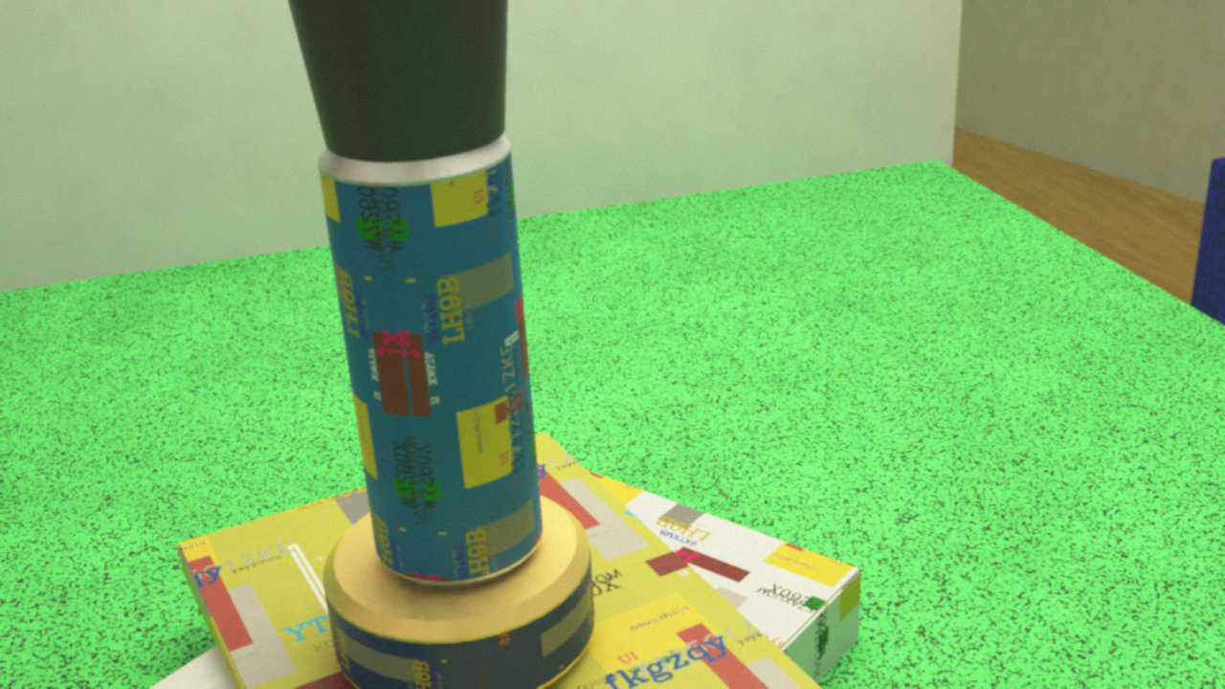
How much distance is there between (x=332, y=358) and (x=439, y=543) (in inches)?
14.33

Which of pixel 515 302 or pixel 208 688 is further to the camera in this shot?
pixel 208 688

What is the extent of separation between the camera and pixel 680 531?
1.674 ft

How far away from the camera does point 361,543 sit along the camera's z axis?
16.87 inches

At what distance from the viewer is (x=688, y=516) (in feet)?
1.705

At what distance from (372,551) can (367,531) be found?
1.2 centimetres

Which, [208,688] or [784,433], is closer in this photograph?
[208,688]

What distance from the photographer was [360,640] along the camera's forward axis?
1.307ft

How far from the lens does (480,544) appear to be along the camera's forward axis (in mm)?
395

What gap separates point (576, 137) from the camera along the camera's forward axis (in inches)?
36.04

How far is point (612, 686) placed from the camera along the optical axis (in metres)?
0.412

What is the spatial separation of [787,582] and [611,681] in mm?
91

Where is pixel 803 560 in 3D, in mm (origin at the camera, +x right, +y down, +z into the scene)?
(70, 79, 489)

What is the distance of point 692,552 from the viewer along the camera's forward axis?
49.7 centimetres

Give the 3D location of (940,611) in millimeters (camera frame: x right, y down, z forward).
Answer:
(125, 101, 508)

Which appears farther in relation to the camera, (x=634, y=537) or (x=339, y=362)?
(x=339, y=362)

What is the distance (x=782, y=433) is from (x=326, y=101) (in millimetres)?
346

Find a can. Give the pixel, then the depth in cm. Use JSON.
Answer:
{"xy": [437, 360], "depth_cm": 36.7}
